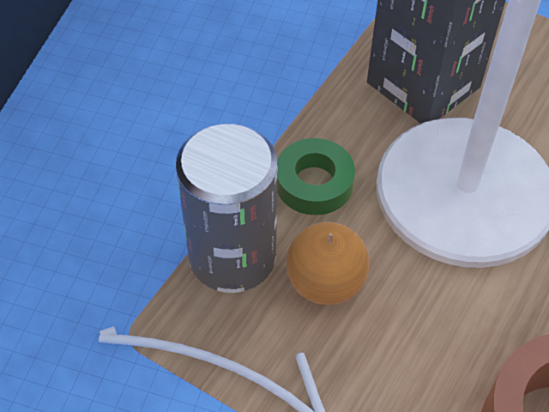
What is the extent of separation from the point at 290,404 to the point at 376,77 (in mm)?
302

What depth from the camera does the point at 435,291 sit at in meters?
0.650

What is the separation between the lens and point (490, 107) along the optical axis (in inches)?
23.77

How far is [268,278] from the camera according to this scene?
2.150ft

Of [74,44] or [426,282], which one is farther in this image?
[74,44]

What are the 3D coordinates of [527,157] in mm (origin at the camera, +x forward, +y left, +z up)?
(705, -203, 39)

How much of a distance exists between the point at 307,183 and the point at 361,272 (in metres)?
0.119

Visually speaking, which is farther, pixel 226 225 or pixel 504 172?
pixel 504 172

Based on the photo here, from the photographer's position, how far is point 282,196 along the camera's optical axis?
691mm

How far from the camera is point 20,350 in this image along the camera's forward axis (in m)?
0.621

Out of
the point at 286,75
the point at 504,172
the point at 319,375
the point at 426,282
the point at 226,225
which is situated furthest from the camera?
the point at 286,75

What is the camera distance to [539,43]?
0.799 metres

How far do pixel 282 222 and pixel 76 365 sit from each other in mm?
189

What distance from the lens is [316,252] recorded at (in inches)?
23.84

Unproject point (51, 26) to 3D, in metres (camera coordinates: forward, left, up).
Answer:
(0.804, 0.204, 0.165)

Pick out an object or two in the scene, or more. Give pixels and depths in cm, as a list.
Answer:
- can [229, 206]: 55.2 cm

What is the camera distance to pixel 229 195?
54.9 cm

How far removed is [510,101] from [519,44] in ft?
0.692
